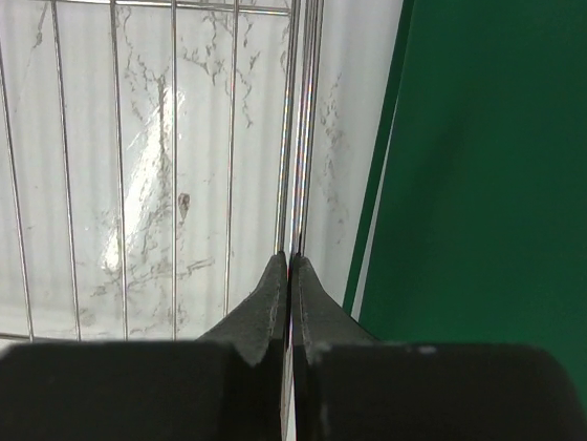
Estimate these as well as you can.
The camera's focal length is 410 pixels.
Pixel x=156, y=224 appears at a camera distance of twenty-five centimetres.
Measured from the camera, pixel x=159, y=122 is twenty-three centimetres away.
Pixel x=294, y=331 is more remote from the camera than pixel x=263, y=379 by four centimetres.
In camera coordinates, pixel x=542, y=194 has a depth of twenty centimetres.
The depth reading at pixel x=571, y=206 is nineteen centimetres.
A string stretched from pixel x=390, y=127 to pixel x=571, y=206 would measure ten centimetres.
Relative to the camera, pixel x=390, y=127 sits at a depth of twenty-two centimetres.
